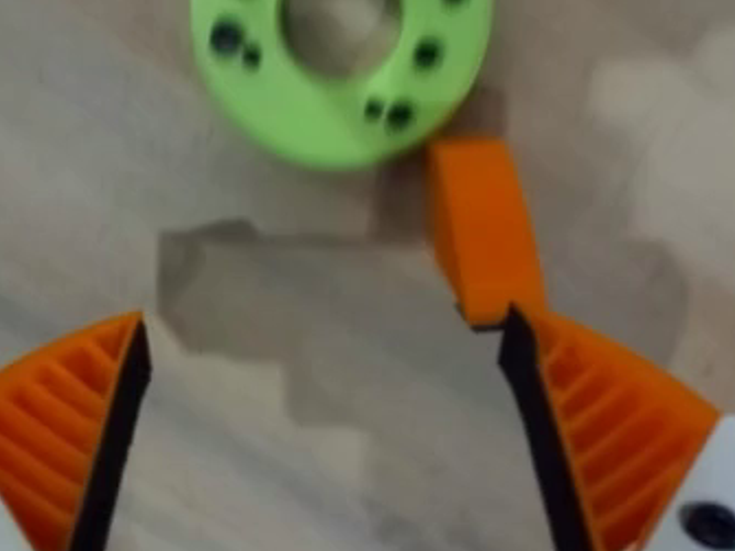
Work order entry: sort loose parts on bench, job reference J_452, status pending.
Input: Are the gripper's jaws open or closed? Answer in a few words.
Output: They are open.
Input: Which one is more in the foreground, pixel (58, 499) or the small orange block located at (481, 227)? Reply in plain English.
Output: That would be pixel (58, 499).
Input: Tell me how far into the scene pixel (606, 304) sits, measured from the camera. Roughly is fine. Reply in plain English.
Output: About 11 in.
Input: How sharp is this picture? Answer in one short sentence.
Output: The picture is soft and somewhat blurry.
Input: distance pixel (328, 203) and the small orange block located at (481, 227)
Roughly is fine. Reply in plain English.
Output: 3 in or so.
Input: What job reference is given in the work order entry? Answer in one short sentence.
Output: The job reference is J_452.
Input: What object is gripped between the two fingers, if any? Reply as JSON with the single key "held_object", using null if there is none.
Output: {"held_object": null}
